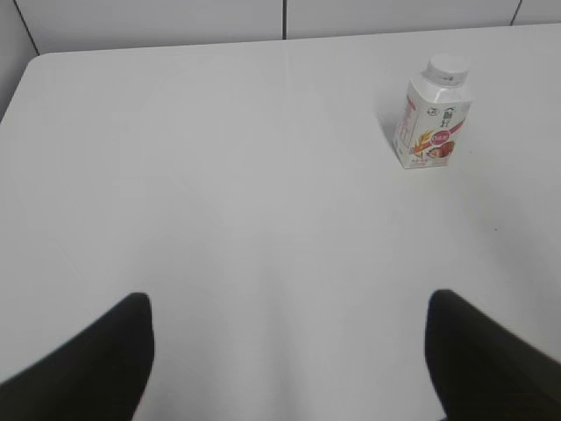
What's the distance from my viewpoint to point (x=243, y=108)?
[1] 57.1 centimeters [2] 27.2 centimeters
1
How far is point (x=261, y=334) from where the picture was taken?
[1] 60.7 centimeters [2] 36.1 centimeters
2
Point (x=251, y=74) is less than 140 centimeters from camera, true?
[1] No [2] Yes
2
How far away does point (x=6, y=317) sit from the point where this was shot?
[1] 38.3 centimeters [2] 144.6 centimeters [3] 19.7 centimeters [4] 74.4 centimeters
1
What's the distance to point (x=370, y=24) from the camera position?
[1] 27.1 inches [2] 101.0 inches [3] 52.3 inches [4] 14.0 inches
1
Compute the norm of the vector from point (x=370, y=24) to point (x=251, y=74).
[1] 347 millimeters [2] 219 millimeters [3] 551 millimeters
2
